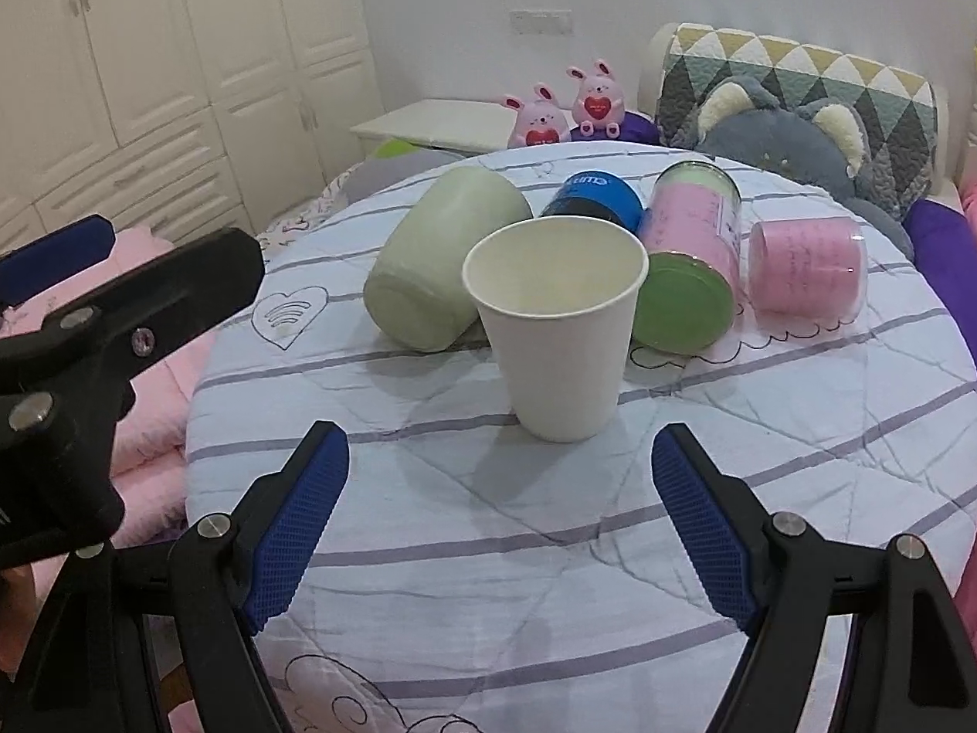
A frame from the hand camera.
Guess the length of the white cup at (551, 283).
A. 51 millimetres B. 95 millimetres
B

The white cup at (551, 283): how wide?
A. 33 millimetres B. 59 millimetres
B

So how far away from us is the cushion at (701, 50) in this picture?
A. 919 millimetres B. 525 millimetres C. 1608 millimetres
A

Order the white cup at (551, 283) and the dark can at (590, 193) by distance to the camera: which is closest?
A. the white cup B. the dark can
A

